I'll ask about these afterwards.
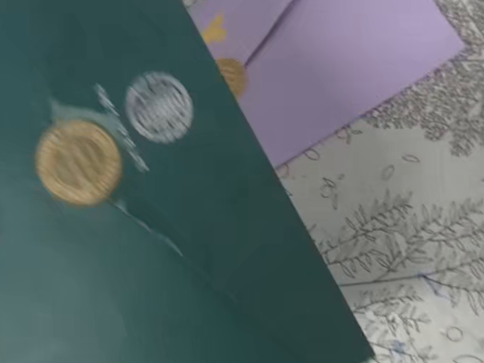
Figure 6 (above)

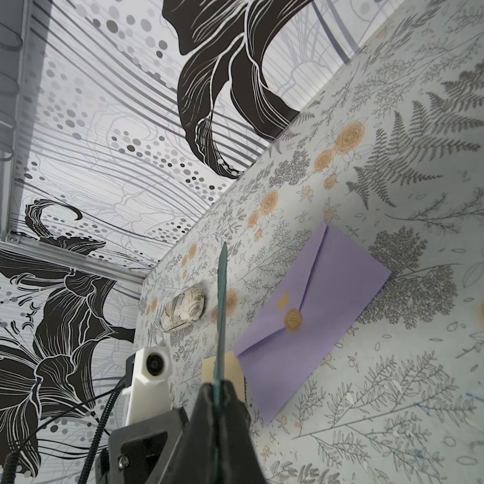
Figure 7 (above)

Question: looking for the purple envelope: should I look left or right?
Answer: right

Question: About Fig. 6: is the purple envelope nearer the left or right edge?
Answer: right

